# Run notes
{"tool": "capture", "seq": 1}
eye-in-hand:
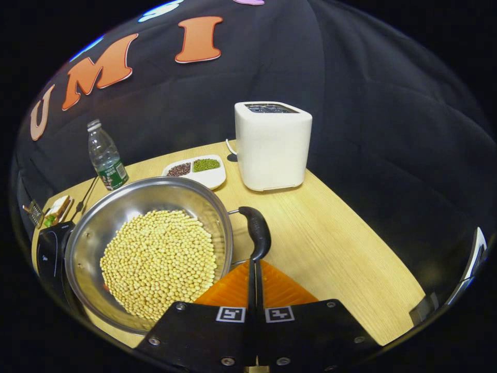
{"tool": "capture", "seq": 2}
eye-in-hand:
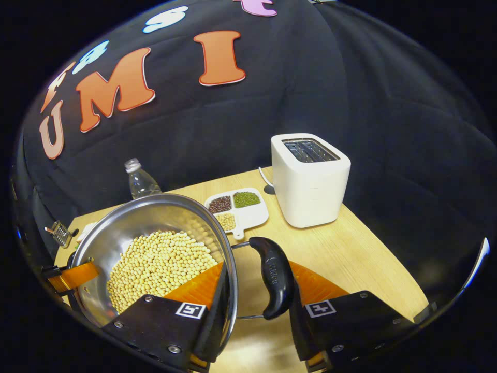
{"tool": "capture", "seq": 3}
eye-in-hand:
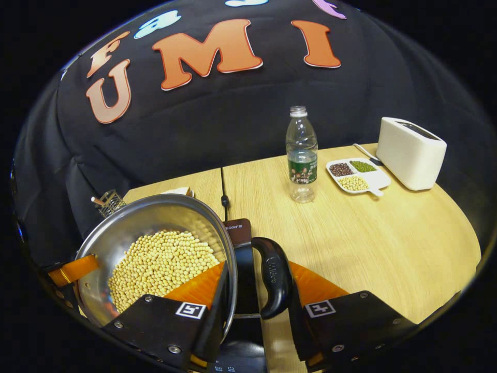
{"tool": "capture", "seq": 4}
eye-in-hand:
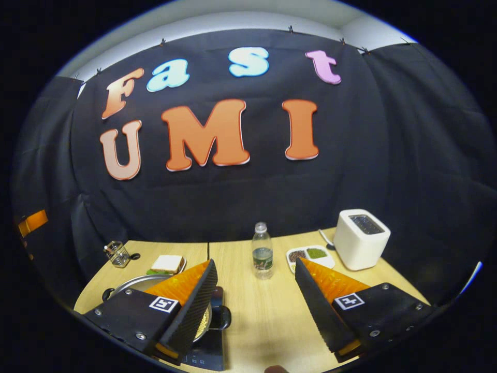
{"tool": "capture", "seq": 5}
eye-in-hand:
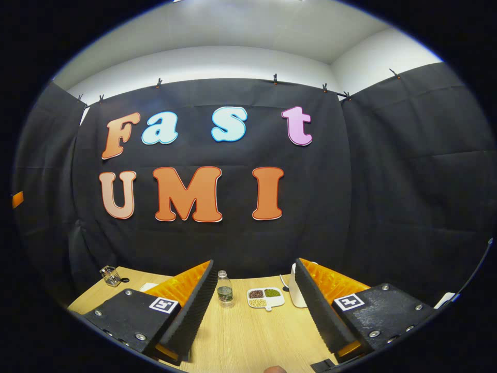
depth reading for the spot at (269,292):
56.7 cm
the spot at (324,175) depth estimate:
85.9 cm
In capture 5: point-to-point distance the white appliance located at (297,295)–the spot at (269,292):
15.5 cm
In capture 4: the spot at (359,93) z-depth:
58.0 cm
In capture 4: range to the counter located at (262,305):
32.0 cm
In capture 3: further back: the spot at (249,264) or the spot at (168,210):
the spot at (168,210)
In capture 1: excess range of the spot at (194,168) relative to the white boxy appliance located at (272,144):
13.1 cm
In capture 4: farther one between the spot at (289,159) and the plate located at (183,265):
the spot at (289,159)
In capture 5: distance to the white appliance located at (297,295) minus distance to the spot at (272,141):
-37.2 cm
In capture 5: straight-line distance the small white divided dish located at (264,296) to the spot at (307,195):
60.7 cm
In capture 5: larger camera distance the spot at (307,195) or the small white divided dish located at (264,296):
the spot at (307,195)
